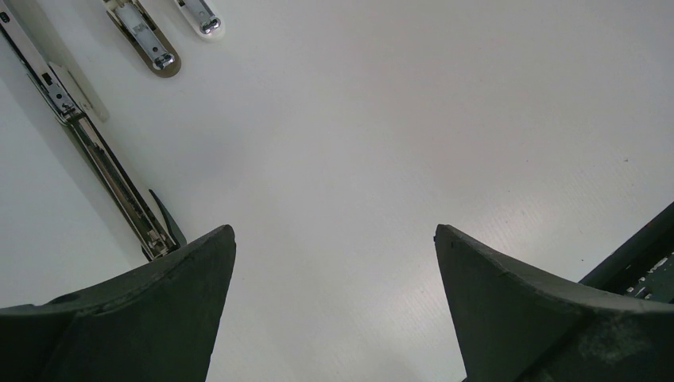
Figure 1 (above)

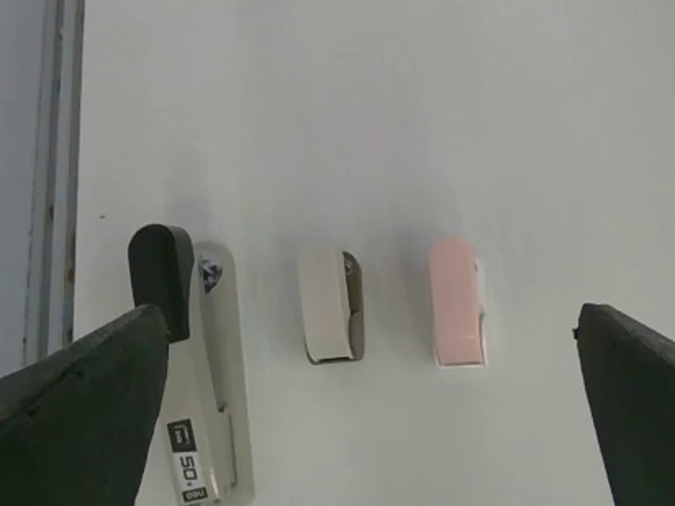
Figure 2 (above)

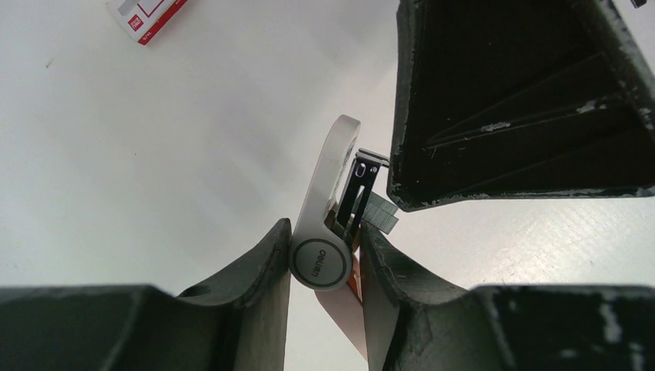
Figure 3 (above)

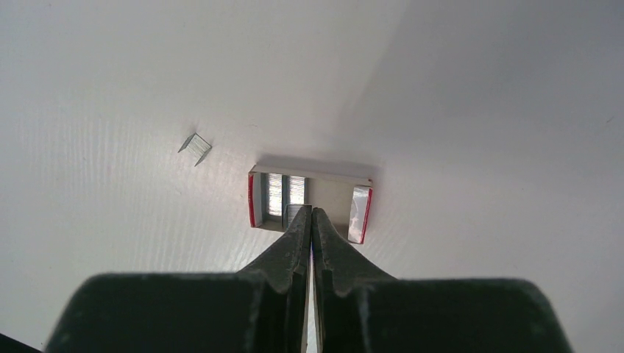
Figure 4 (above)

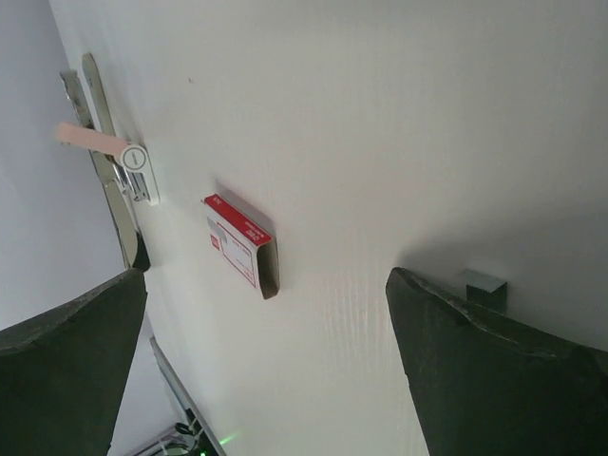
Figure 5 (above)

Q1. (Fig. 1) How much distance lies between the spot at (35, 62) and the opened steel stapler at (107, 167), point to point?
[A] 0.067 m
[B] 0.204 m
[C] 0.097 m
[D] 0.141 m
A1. [C] 0.097 m

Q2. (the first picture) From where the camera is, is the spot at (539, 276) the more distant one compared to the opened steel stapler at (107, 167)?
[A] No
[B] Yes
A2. [A] No

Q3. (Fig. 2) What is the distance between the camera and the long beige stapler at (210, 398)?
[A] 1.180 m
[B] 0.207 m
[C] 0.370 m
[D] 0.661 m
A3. [C] 0.370 m

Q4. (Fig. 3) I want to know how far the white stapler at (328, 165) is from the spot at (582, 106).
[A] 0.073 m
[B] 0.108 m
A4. [A] 0.073 m

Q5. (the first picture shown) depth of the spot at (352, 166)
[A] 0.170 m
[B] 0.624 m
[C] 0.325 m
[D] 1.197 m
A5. [C] 0.325 m

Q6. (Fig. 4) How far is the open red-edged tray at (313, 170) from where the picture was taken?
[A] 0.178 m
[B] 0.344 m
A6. [A] 0.178 m

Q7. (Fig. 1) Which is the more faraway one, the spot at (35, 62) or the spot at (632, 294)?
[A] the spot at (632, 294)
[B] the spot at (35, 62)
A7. [A] the spot at (632, 294)

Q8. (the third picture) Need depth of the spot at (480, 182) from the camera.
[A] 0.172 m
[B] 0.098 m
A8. [B] 0.098 m

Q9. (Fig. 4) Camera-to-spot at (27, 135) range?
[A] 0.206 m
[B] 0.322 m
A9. [A] 0.206 m

